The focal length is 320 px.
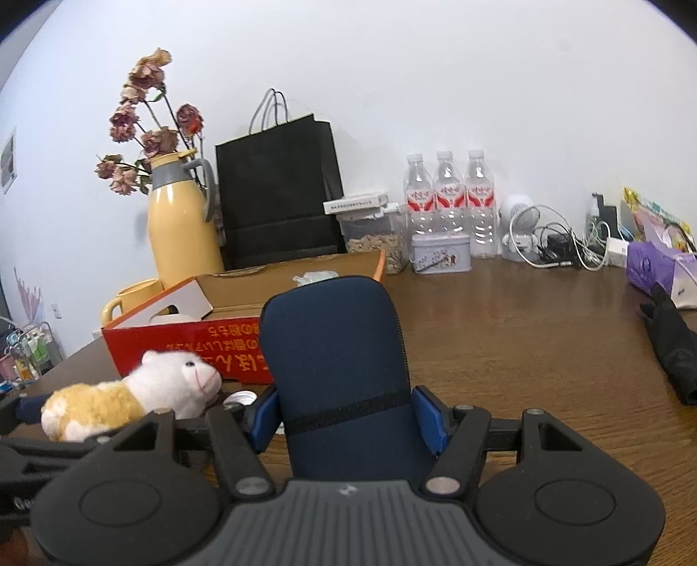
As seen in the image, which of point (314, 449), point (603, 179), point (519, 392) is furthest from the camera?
point (603, 179)

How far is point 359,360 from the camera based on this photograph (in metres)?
0.128

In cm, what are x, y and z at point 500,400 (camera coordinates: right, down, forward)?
(11.4, 6.6, 22.1)

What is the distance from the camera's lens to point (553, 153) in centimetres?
52.9

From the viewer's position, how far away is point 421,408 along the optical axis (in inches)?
4.61

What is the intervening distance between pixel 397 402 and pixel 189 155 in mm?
616

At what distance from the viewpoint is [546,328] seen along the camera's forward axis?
30.9 centimetres

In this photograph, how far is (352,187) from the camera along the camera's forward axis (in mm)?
673

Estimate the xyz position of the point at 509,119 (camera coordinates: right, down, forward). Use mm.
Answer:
(337, -410, 528)

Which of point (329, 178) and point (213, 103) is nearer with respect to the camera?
point (329, 178)

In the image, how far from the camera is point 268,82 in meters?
0.607

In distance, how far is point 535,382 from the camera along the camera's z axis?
0.752 feet

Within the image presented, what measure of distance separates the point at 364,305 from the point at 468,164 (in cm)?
59.7

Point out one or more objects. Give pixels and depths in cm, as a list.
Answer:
- upright navy pouch [335,361]: 12.8 cm

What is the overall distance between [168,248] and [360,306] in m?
0.538

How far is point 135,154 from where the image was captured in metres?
0.754

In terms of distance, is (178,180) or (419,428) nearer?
(419,428)

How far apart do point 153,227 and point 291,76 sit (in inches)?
18.00
